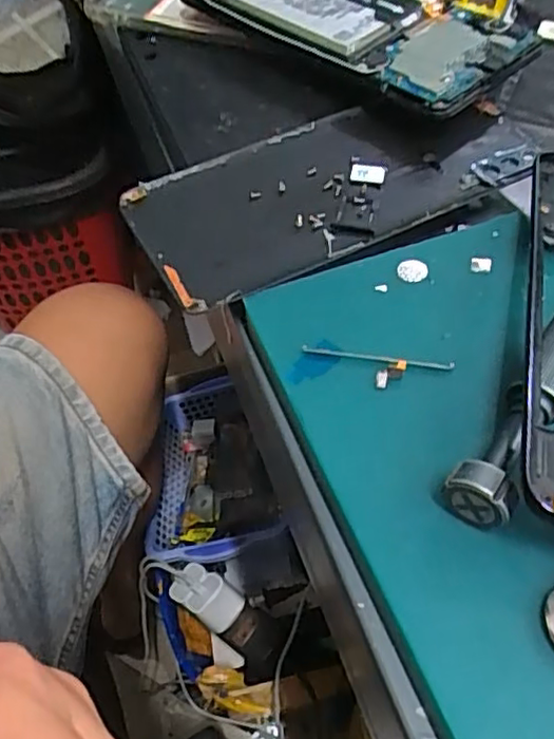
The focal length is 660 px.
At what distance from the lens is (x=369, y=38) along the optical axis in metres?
0.29

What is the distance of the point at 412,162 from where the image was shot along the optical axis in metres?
0.27

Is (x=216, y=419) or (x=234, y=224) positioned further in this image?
(x=216, y=419)

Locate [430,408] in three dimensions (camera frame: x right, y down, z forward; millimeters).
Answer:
(45, 12, 194)

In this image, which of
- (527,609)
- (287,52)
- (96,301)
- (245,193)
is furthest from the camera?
(96,301)

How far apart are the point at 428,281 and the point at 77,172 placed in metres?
0.76

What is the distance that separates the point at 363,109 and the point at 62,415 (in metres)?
0.30

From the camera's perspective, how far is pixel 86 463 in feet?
1.54

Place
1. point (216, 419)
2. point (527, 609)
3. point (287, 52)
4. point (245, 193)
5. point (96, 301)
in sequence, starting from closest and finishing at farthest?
point (527, 609)
point (245, 193)
point (287, 52)
point (96, 301)
point (216, 419)

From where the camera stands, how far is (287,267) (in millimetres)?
232

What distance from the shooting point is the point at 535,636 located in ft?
0.50

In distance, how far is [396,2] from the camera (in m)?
0.30

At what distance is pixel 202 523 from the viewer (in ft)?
2.39

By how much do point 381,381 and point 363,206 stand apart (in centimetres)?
8.1

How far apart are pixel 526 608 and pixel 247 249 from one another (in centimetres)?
14.9

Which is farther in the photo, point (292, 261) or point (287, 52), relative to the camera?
point (287, 52)

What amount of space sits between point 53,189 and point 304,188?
740 millimetres

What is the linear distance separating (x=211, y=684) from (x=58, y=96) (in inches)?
26.61

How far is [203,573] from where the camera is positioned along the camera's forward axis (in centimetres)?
64.9

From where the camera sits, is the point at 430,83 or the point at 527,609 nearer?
the point at 527,609

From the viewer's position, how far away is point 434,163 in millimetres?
264

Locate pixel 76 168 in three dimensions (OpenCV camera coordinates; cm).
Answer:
(-25.9, -25.7, 87.9)

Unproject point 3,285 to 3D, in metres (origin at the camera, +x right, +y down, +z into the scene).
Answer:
(-0.426, -0.129, 1.045)
